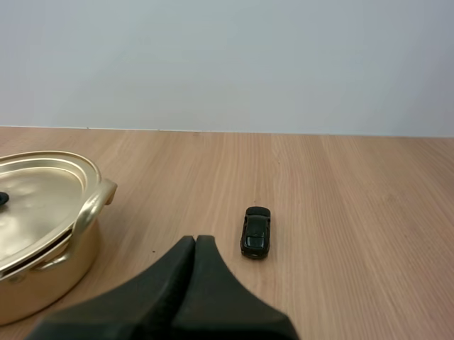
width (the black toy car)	2.6 centimeters
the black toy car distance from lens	27.8 centimeters
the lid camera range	24.8 centimeters
